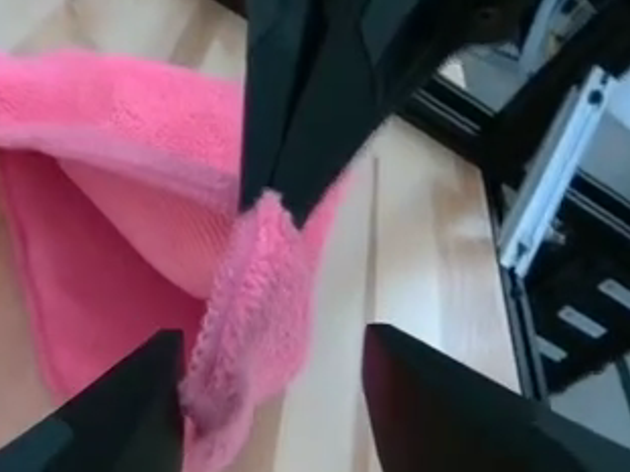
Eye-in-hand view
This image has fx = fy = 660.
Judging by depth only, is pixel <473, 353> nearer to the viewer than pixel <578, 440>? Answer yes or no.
No
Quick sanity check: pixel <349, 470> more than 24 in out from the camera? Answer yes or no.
No
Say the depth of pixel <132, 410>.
2.8 in
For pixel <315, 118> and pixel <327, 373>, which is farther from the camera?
Pixel <327, 373>
